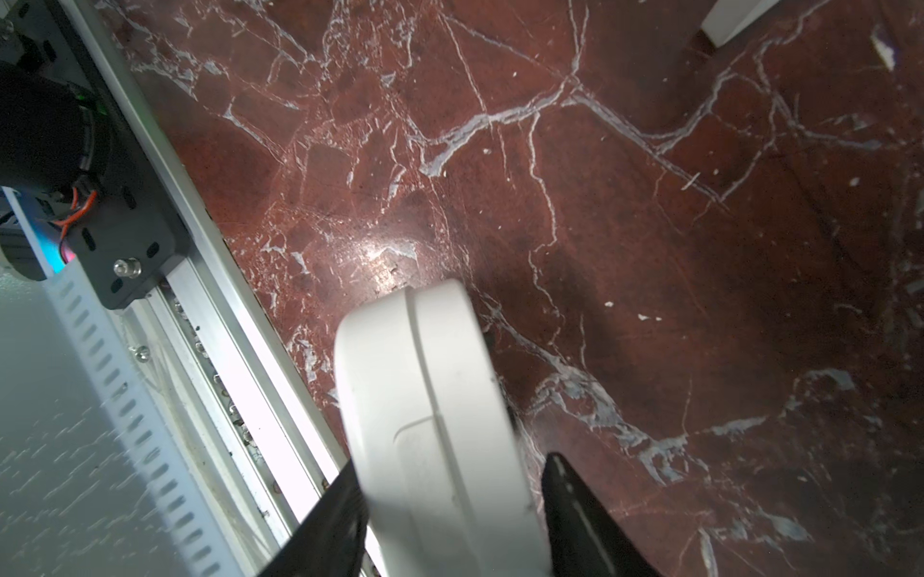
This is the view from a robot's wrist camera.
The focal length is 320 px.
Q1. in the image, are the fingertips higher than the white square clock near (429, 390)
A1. no

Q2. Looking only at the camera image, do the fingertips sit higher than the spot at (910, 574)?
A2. yes

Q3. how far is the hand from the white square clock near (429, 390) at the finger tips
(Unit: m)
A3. 0.034 metres

